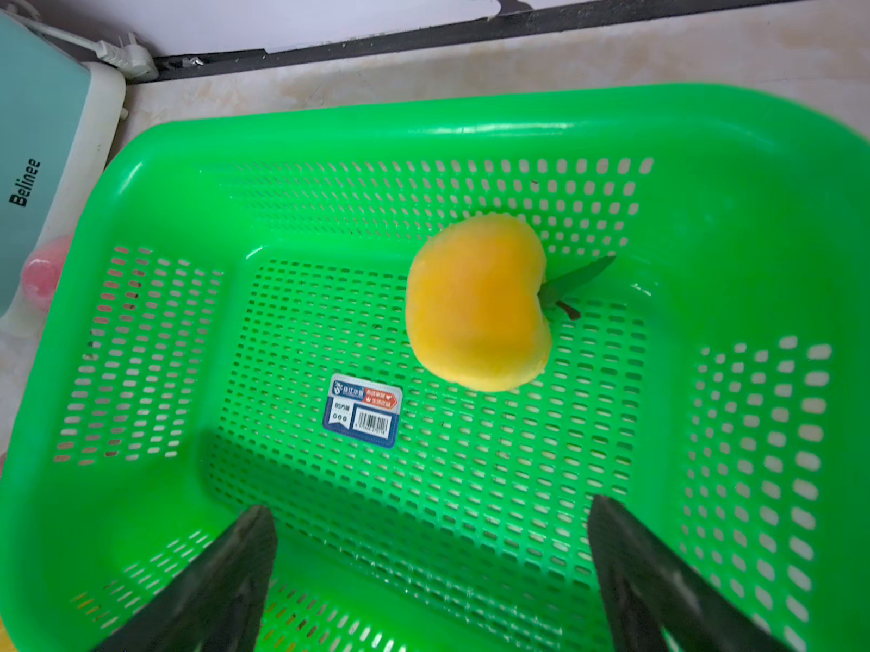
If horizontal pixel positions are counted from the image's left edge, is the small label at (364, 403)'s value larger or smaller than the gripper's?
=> Smaller.
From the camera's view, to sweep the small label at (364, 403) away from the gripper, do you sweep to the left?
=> Yes.
